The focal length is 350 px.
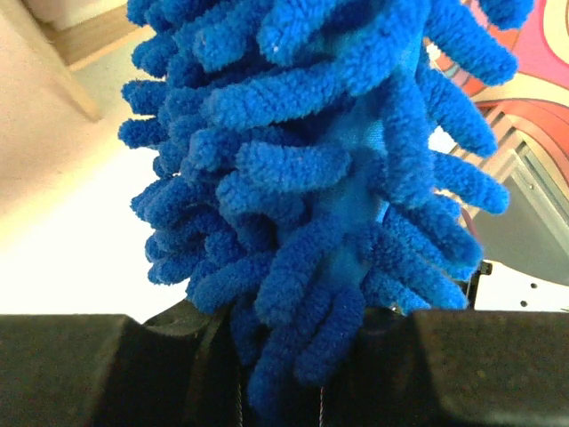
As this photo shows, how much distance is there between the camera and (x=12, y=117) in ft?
1.139

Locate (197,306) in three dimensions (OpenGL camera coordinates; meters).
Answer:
(-0.021, -0.023, -0.085)

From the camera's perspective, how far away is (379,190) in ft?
0.229

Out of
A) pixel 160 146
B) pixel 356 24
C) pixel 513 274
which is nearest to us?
pixel 356 24

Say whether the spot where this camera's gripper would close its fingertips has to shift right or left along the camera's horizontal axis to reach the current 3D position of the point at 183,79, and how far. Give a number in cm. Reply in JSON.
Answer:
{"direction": "left", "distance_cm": 2.1}

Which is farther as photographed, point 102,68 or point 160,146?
point 102,68

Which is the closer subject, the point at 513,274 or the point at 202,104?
the point at 202,104

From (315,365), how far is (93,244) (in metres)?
0.363

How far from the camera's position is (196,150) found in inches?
2.68

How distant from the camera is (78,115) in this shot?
14.33 inches

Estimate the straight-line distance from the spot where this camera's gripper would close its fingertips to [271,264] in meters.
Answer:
0.079

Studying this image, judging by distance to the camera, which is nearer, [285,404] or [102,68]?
[285,404]

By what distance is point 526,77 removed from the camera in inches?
18.13

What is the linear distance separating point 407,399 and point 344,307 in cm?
3.0

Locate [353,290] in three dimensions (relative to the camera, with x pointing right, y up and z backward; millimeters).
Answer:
(14, -16, -72)

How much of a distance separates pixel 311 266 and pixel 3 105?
0.416m

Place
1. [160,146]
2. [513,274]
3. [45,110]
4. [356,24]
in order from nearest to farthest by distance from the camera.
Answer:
[356,24], [160,146], [513,274], [45,110]

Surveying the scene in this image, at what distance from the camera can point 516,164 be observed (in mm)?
529

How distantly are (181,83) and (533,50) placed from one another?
1.681 feet

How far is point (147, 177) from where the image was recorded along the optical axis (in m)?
0.381

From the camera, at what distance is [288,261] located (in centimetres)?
6.8

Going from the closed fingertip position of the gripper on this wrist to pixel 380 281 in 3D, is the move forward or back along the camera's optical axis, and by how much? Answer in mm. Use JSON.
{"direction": "back", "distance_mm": 70}

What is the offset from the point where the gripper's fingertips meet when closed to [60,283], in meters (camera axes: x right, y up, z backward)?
(-0.228, -0.054, -0.205)

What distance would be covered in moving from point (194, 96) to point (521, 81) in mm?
544

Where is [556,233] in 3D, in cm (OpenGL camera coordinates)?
(43.0, -3.2, -54.8)

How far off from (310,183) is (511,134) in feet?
1.943

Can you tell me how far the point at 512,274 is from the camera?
1.005 feet
